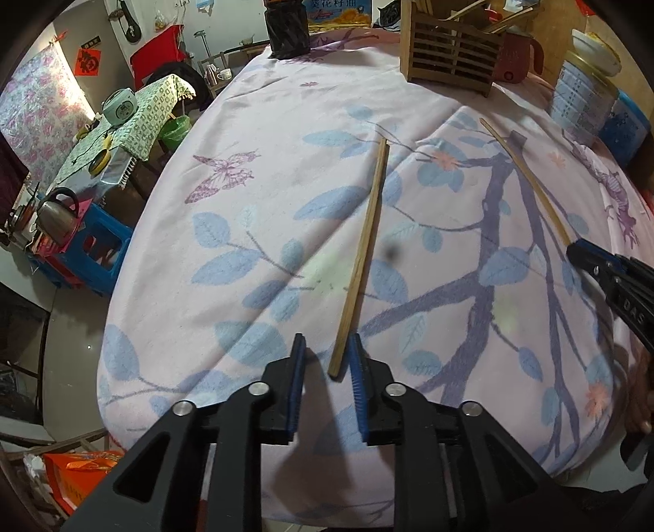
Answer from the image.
Estimate the real-world distance between the spot at pixel (426, 86) and the spot at pixel (247, 178). [cm] Roughly is fine.

29 cm

How far do you reckon the spot at pixel (221, 361) is from the spot at pixel (141, 407)? [cm] Roughly is fine.

7 cm

Estimate how far from the lens the spot at pixel (221, 361) is. [cm] Roughly is fine.

13 cm

Can you estimate how far the spot at pixel (244, 316) is from the spot at pixel (212, 422)? [cm] Roughly is fine.

8 cm

